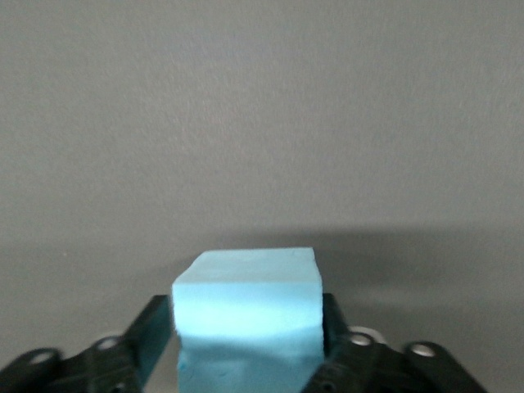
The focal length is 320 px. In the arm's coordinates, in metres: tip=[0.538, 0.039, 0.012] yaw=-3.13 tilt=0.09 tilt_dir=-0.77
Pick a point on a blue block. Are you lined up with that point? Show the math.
Blue block: pixel (246, 307)
Going straight down, the gripper lands at: (244, 320)
Error right in the picture ≈ 0.006 m
Error up in the picture ≈ 0.023 m
Picture right, in the arm's axes = (cos(yaw), sin(yaw)) = (cos(-3.13), sin(-3.13)) = (-1.000, -0.012)
Picture up, in the arm's axes = (-sin(yaw), cos(yaw)) = (0.012, -1.000)
Move = error right * picture right + error up * picture up = 0.006 * (-1.000, -0.012) + 0.023 * (0.012, -1.000) = (-0.006, -0.023) m
Goal = tip + move = (0.538, 0.039) + (-0.006, -0.023) = (0.532, 0.016) m
Distance to move = sqrt((-0.006)^2 + (-0.023)^2) = 0.024 m
Lined up (within 0.02 m)? 0.024 >= 0.02, so no
